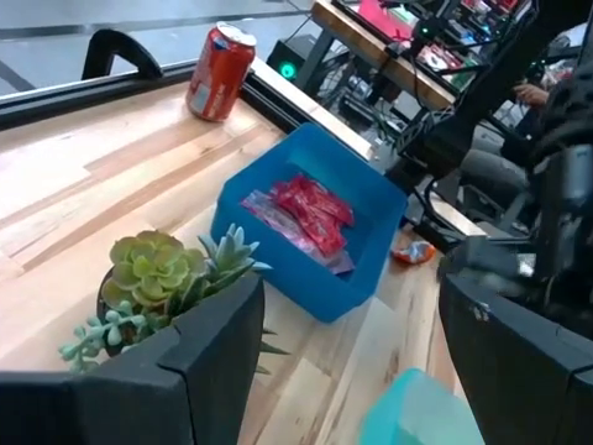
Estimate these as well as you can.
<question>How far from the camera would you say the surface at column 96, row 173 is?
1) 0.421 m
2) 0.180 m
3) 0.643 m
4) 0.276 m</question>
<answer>1</answer>
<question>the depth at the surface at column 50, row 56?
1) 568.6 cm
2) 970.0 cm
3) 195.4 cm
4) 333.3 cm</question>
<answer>3</answer>
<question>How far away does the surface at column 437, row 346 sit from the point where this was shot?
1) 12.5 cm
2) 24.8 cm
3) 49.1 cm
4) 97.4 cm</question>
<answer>3</answer>
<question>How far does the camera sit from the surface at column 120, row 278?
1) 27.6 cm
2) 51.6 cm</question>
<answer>1</answer>
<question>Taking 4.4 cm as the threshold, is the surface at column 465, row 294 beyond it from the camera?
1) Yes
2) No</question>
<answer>1</answer>
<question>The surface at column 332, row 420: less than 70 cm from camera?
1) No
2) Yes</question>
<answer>2</answer>
